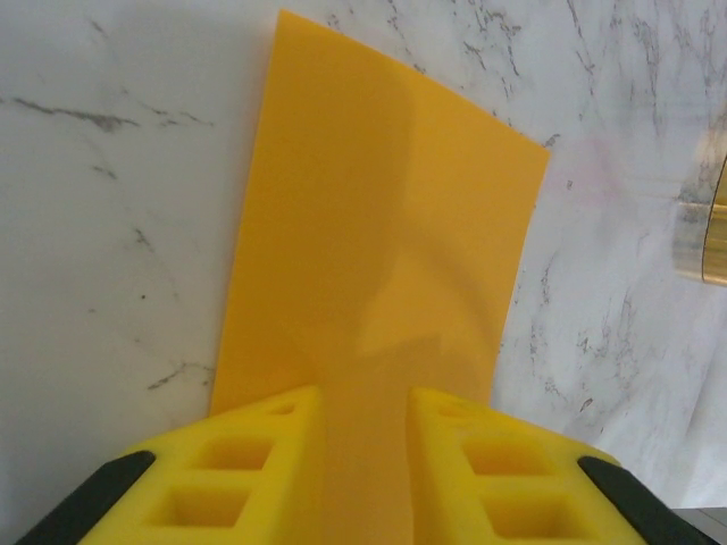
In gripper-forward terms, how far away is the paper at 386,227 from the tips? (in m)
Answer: 0.018 metres
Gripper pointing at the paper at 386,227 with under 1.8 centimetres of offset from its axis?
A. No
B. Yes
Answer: A
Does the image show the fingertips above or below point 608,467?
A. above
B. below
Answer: A
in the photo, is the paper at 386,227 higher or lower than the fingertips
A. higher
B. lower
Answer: A
